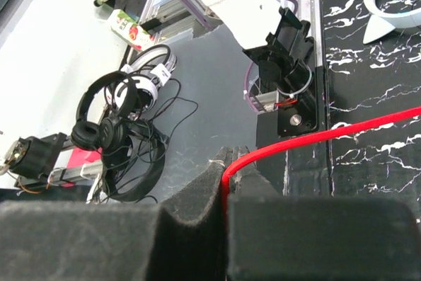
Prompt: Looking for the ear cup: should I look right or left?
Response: Left.

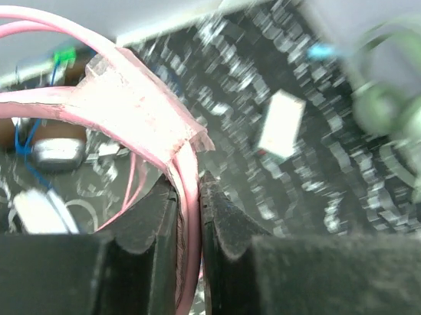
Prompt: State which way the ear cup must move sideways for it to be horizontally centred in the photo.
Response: Left.

